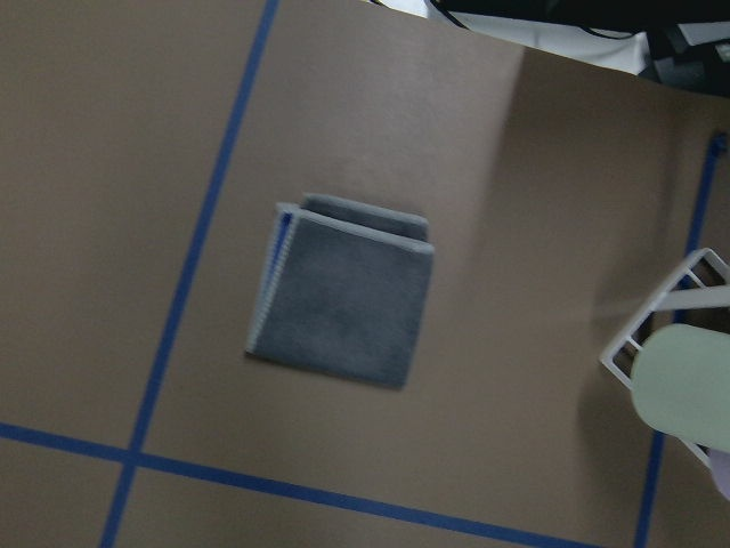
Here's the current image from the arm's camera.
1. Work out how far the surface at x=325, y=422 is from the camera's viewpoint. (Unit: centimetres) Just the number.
40.3
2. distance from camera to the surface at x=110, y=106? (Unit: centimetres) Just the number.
41.1
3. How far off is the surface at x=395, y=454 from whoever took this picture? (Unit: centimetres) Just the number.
40.6
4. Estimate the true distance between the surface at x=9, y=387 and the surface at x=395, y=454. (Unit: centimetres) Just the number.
28.8
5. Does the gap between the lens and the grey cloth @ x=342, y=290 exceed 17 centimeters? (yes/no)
yes
